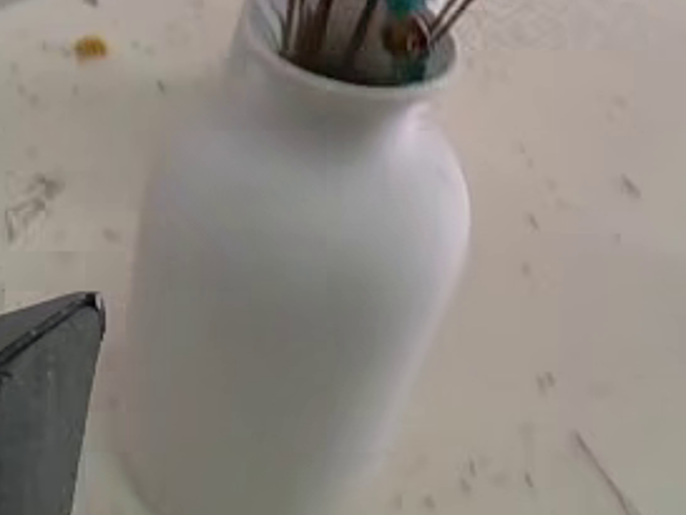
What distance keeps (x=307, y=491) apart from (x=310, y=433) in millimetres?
25

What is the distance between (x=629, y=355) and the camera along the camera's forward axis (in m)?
0.352

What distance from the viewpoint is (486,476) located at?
30.0cm

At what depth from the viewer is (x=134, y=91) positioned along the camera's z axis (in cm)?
40.0

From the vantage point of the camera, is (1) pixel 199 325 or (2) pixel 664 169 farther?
(2) pixel 664 169

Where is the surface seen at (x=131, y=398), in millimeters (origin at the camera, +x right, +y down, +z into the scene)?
(-53, 35, 247)

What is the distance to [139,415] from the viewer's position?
245 mm

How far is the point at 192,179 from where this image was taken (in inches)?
8.04

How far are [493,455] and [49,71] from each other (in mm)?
232

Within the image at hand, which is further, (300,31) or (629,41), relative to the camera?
(629,41)

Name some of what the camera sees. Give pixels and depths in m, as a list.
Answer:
- bottle vase (285,282): 0.202 m

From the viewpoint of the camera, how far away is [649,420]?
1.086 ft

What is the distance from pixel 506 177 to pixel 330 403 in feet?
0.693

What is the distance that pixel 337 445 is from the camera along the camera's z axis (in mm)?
243

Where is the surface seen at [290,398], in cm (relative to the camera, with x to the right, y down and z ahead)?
(-1.2, 3.2, 22.2)

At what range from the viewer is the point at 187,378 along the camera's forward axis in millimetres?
224

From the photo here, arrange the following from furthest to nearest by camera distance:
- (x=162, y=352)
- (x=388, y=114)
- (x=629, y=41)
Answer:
1. (x=629, y=41)
2. (x=162, y=352)
3. (x=388, y=114)

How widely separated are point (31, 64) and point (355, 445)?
9.18 inches
